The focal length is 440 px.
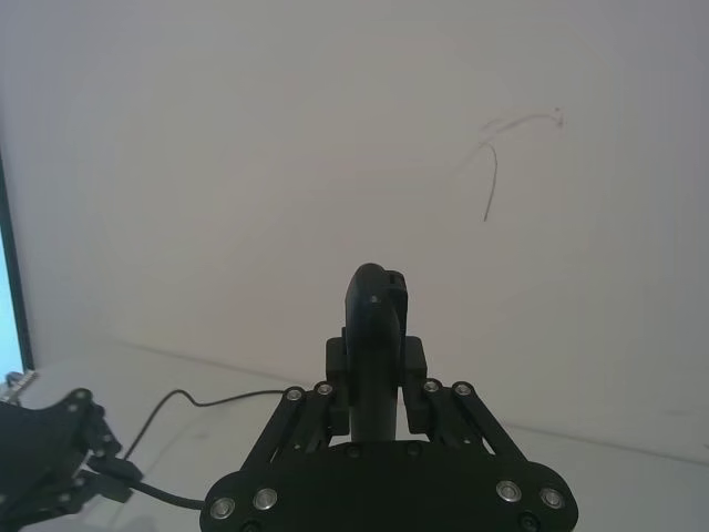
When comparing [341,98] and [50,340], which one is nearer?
[341,98]

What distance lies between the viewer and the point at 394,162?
65.1cm

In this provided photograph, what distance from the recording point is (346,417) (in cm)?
15.2

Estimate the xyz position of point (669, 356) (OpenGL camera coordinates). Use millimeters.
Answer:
(430, -124, -591)

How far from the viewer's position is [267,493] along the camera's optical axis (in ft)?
0.332

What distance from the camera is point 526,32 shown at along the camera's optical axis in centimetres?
55.7

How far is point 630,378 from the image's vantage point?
616mm

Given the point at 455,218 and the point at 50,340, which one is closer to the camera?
the point at 455,218

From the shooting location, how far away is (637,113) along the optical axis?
1.776ft

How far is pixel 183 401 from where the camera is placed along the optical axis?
2.296ft

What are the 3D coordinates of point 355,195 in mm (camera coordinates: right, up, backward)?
(-2, 110, -681)

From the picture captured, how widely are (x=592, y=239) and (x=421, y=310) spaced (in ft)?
0.861

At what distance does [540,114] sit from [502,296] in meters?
0.258

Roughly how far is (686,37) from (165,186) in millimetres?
800

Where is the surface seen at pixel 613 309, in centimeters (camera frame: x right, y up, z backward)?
(35.7, -6.1, -60.1)

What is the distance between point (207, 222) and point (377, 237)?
1.039 feet

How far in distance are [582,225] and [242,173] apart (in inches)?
20.91

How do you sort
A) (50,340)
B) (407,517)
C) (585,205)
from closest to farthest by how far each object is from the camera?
(407,517), (585,205), (50,340)

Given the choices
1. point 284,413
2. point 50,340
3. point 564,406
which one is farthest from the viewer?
point 50,340

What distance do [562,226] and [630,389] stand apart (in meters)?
0.258

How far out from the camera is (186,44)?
2.328 ft

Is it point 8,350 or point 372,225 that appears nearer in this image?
point 372,225

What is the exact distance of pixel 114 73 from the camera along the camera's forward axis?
0.767 meters
